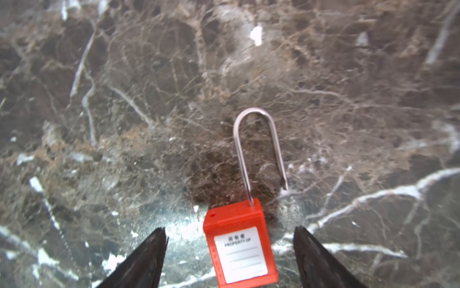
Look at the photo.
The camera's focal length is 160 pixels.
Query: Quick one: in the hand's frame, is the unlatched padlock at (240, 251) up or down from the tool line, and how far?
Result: 13 millimeters down
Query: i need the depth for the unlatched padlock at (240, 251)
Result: approx. 100 millimeters
